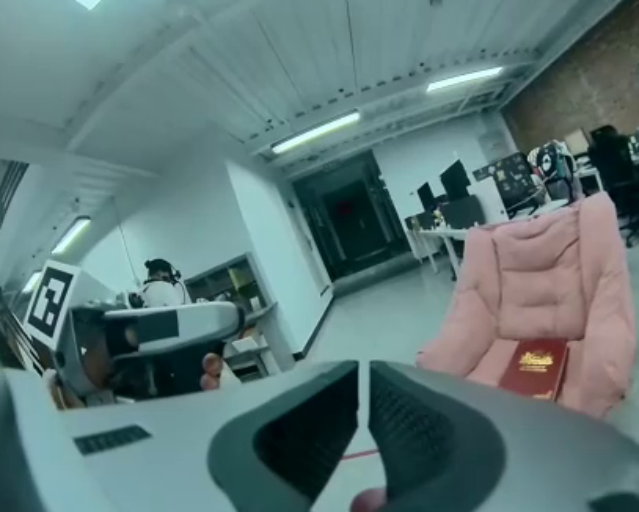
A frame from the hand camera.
The spot at pixel (x=187, y=390) sits 17 centimetres from the camera.
The distance from the camera to the spot at pixel (x=492, y=347) is 69 centimetres.
The spot at pixel (x=256, y=266) has a depth from the camera of 242 centimetres.
The spot at pixel (x=544, y=206) has a depth from the camera of 109 centimetres.
Along the camera's viewing axis, the spot at pixel (x=226, y=278) is 242 centimetres out.
